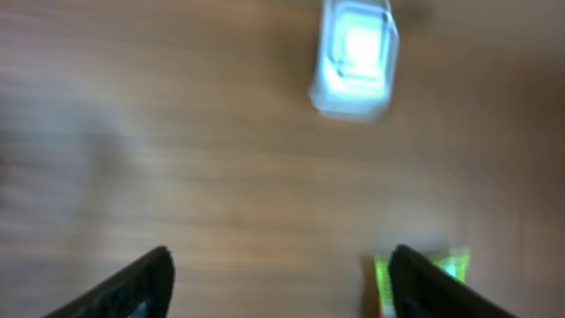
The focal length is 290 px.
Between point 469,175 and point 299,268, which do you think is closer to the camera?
point 299,268

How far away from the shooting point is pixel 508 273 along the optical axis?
42.9cm

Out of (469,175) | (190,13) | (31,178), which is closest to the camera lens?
(31,178)

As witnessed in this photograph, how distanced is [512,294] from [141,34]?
660 mm

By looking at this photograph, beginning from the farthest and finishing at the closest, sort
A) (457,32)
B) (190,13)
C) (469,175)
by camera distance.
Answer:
(457,32) > (469,175) > (190,13)

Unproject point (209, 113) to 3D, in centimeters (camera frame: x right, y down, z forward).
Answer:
(-10.0, -6.4, 39.5)

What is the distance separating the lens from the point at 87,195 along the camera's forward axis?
0.346m

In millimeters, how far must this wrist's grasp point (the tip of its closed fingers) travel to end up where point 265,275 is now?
294

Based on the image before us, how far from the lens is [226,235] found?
0.367 metres

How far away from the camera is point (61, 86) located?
36.6cm

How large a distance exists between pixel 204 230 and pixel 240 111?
0.547 ft

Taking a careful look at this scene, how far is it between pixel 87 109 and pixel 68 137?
4.1 cm

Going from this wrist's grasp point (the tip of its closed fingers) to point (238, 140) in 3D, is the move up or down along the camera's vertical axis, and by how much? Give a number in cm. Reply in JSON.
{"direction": "up", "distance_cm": 6.1}

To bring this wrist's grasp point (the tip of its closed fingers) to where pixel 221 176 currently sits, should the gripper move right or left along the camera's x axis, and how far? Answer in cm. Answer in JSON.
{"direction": "left", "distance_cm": 8.0}

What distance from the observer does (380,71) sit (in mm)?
376

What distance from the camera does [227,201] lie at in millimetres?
376

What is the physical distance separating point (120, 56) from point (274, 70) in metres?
0.213

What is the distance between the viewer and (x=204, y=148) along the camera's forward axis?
1.259ft

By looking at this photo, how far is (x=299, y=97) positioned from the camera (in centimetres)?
42.4

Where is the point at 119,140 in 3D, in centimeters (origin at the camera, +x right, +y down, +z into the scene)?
(-20.9, -2.5, 36.5)

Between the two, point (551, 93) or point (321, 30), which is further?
point (551, 93)

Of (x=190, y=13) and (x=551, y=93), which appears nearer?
(x=190, y=13)

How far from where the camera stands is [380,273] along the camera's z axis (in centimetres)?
39.1

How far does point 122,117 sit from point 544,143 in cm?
67.6

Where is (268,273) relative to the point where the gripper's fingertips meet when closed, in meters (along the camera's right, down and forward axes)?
(-0.016, 0.111, 0.272)

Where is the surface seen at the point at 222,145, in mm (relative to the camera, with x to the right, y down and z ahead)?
(-81, -20, 389)

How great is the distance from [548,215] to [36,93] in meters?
0.775
